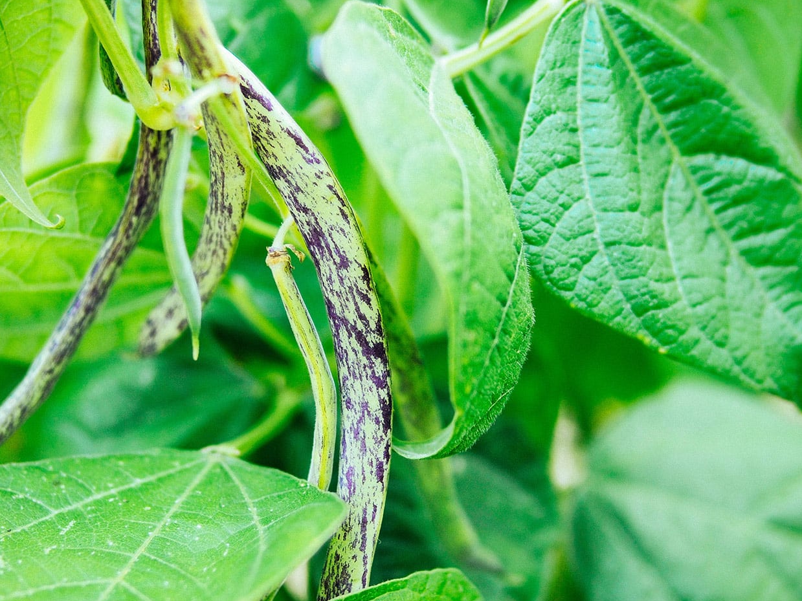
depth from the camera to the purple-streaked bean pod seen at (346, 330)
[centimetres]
Roughly 23.4 cm.
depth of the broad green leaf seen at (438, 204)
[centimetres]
Roughly 19.3 cm.
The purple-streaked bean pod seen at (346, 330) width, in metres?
Maybe 0.011 m.
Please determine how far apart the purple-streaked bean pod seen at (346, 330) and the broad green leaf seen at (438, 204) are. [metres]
The distance is about 0.051 m.
